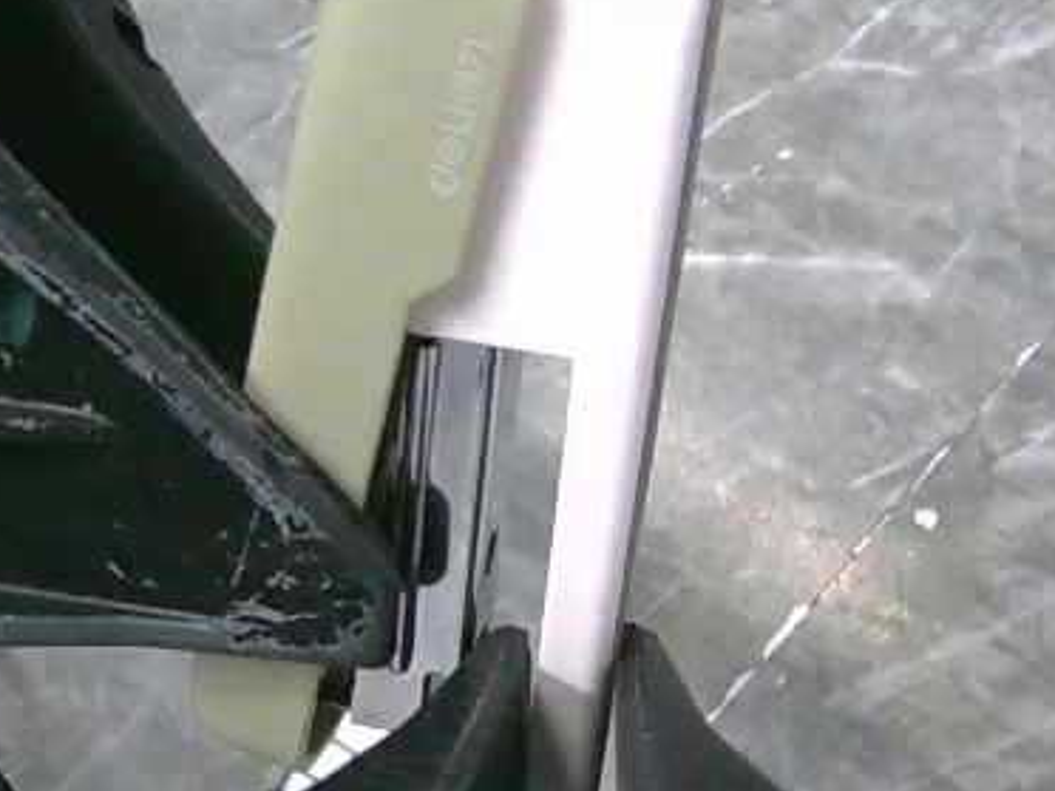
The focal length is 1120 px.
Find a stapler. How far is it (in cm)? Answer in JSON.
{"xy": [486, 199], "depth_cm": 11.5}
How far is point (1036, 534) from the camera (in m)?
0.306
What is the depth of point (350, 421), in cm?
12.1
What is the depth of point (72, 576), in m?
0.120
